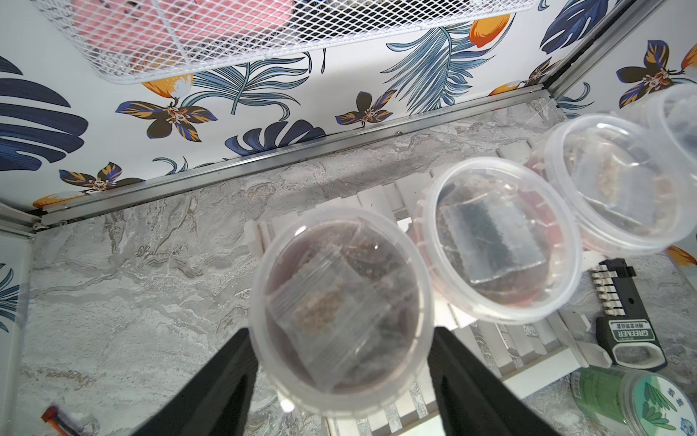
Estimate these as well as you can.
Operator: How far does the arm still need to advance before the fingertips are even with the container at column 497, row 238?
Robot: 1.1 inches.
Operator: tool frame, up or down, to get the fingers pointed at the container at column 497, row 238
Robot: Up.
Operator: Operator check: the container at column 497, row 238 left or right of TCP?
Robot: Right.
